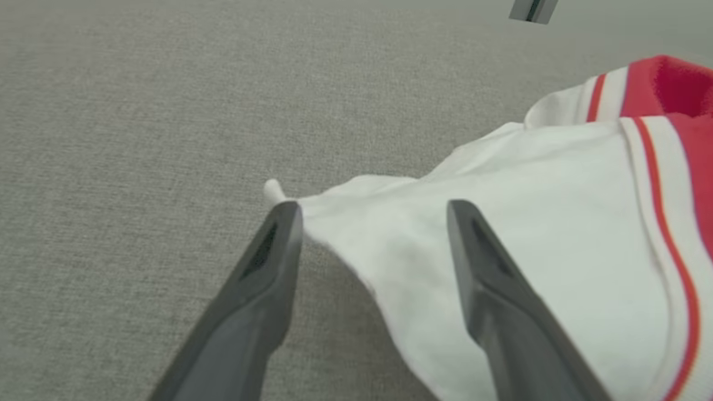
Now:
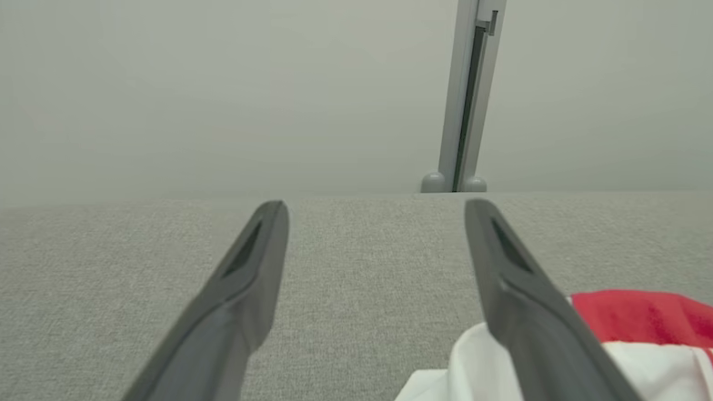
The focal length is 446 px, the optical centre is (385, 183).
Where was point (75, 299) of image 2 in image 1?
[195, 28]
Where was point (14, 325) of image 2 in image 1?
[143, 37]
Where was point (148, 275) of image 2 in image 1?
[258, 23]
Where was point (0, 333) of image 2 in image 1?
[133, 41]
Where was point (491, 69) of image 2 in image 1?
out of view
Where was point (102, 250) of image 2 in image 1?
[209, 0]
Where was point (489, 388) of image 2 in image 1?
[599, 111]
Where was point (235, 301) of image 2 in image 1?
on the gripper
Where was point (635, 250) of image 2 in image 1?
out of view
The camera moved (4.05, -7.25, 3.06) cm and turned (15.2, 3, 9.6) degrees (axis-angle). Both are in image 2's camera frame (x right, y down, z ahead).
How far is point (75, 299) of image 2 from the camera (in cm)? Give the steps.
In image 1: (195, 28)
Lens distortion: small
Corrected for the turn = (195, 28) rotated by (-15.2, -3, -9.6) degrees = (163, 184)
Shift in y = 184 - 299 = -115 px
Pixels from centre = 184 - 183 = 1 px
Depth = (focal length * move down - pixels from centre * move ahead) / shift = (446 * (-7.25) - 1 * 3.06) / (-115) = (-3233.5 - 3.06) / (-115) = -3236.56 / (-115) = 28.1 cm
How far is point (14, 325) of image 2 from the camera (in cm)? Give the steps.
In image 1: (143, 37)
Lens distortion: too large to triangulate
Depth by eye ≈ 25.2 cm
